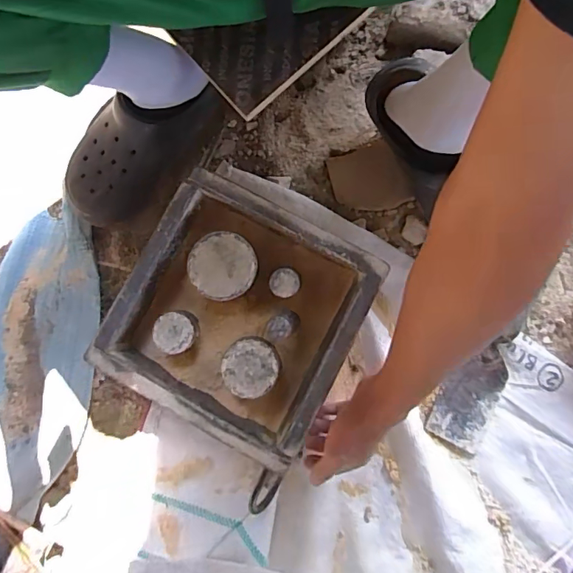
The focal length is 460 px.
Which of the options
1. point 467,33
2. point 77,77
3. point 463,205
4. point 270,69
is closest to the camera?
point 463,205

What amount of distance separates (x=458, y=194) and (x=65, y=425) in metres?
0.546

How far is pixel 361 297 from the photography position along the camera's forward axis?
497mm

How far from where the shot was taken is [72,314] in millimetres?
600

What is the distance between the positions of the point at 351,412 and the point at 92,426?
1.095ft

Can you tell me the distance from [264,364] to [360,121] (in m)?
0.347

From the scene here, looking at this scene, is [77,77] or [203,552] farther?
[203,552]

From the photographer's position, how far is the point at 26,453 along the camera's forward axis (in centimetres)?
59.9

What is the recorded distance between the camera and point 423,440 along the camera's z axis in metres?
0.593

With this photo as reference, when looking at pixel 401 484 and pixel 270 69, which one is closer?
pixel 270 69

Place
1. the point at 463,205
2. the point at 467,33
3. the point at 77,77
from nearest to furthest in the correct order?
the point at 463,205 < the point at 77,77 < the point at 467,33

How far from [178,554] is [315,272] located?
349mm

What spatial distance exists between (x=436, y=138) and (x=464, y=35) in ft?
0.665

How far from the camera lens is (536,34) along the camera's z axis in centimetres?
19.0

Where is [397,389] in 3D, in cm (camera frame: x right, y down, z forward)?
(9.2, 8.0, 42.1)

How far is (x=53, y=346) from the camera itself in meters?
0.600

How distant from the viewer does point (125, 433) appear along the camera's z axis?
1.994 feet

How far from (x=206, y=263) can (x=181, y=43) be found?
0.854 ft

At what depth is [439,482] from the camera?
0.591m

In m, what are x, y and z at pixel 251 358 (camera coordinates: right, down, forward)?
(-0.039, 0.066, 0.493)

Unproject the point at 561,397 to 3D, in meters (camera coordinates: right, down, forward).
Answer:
(0.325, 0.121, 0.603)

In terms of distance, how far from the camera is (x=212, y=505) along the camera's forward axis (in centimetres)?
59.7

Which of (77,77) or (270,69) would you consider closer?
(77,77)
